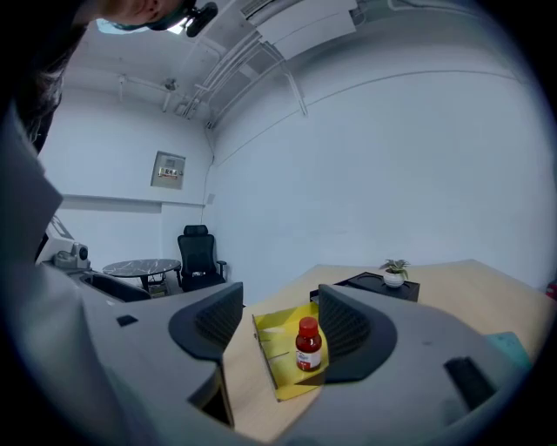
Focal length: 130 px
1. between the surface at x=315, y=176 and the surface at x=399, y=214 which is further from camera
The surface at x=315, y=176.
2. The surface at x=261, y=245 — depth?
1300 mm.
3. Q: distance between the surface at x=399, y=214 and the surface at x=261, y=245?
1155 mm.
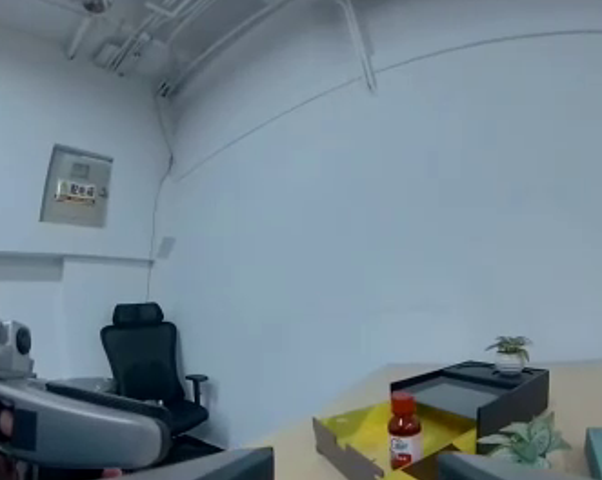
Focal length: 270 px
4. between the surface at x=422, y=197 and the surface at x=273, y=142 which is further from camera
The surface at x=273, y=142.
5. The surface at x=233, y=330 — depth?
1600 mm.
6. Q: distance between the surface at x=426, y=235 and the surface at x=395, y=315?
347 mm.
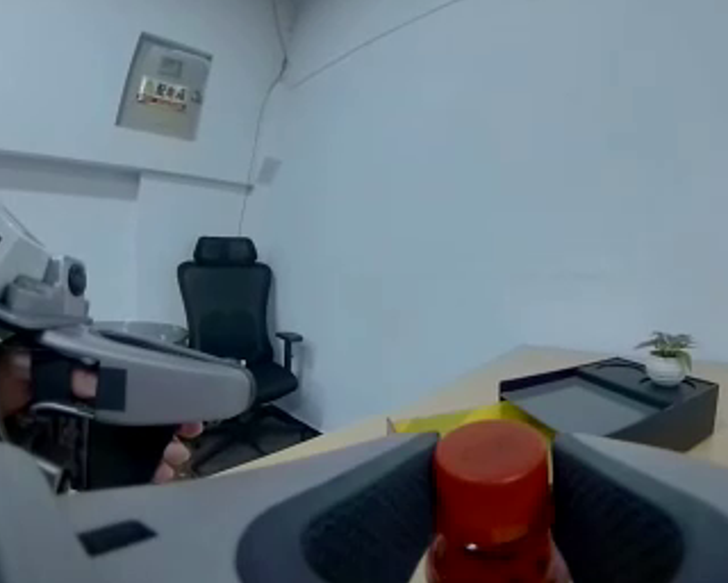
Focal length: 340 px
7. between the surface at x=592, y=201 and the surface at x=417, y=17 which is further from camera
The surface at x=417, y=17.
8. The surface at x=617, y=5 — depth?
664 mm.
9. Q: distance between the surface at x=565, y=274 and the surface at x=192, y=244?
2048 mm.
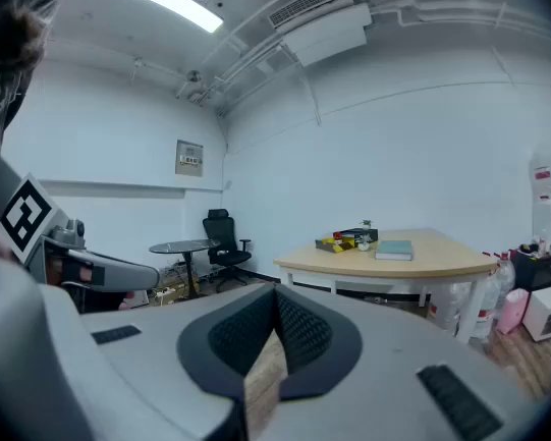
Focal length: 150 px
10. between the surface at x=212, y=169 and the surface at x=336, y=127 which is further from camera
The surface at x=212, y=169.
11. The surface at x=271, y=204 — depth?
2145 mm.
12. Q: distance between the surface at x=336, y=127 and the surface at x=271, y=204?
1293 mm.
